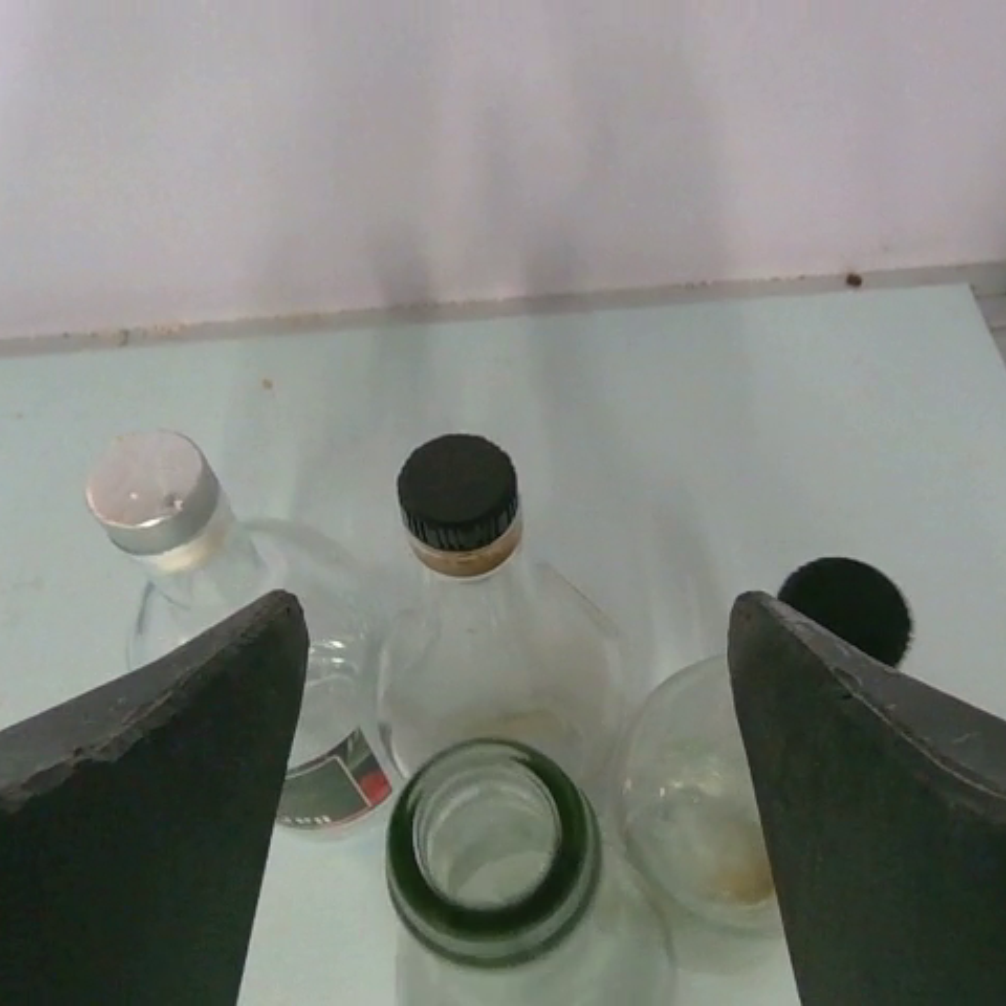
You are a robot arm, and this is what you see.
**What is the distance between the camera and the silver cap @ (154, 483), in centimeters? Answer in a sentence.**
The depth of the silver cap @ (154, 483) is 24.6 centimeters.

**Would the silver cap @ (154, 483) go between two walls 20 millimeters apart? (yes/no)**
no

